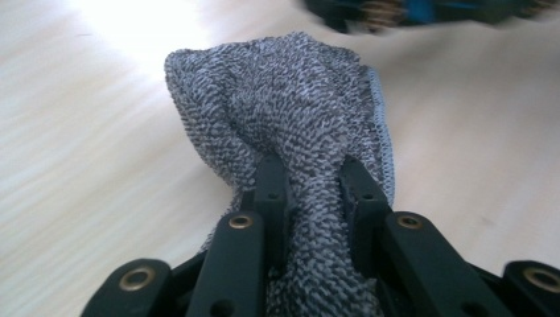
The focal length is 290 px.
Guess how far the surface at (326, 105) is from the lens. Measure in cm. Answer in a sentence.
The z-distance from the camera to the surface at (326, 105) is 9.9 cm.
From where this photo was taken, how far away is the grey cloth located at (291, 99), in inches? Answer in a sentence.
The camera sees the grey cloth located at (291, 99) at a depth of 3.9 in.
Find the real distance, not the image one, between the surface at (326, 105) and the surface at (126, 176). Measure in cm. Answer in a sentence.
The real-world distance between the surface at (326, 105) and the surface at (126, 176) is approximately 13.9 cm.
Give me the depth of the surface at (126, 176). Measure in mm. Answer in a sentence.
The surface at (126, 176) sits 177 mm from the camera.
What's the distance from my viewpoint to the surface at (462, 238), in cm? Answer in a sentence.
The camera sees the surface at (462, 238) at a depth of 15.6 cm.
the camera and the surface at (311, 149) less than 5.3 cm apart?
No
